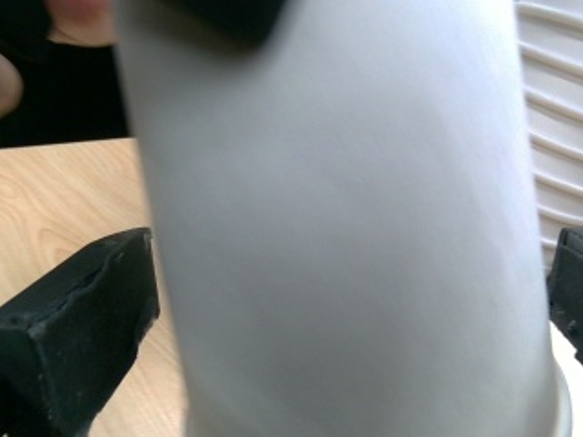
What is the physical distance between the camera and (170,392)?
0.686 ft

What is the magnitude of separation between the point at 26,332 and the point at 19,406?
0.011 meters

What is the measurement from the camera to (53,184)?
35.4 centimetres

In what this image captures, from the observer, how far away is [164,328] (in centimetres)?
24.4

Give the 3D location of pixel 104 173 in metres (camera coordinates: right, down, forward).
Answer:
(-0.178, -0.043, 0.390)

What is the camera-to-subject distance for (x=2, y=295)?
0.240 m

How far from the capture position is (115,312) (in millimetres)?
69

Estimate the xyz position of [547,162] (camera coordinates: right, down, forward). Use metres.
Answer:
(0.105, -0.023, 0.155)

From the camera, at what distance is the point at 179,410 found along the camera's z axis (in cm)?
20.2

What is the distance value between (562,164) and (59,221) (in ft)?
1.073

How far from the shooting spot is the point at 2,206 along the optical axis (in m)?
0.311

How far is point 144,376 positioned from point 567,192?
0.727 feet

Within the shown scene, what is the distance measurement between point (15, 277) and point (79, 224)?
2.69 inches

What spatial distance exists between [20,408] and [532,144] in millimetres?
178

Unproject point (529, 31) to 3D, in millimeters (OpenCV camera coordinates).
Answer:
(97, -77, 155)

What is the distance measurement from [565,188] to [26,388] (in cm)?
18.1

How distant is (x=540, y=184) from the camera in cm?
15.9

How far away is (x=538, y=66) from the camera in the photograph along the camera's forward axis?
15.1 centimetres
